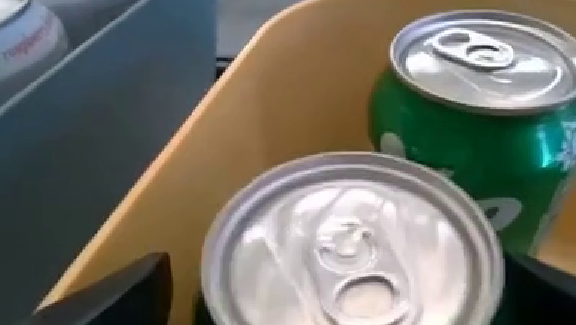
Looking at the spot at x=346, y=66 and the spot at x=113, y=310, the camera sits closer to the spot at x=113, y=310.
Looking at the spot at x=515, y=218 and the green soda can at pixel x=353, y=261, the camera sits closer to the green soda can at pixel x=353, y=261.
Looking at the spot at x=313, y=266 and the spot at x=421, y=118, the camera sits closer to the spot at x=313, y=266.
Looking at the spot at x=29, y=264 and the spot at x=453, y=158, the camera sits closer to the spot at x=453, y=158.
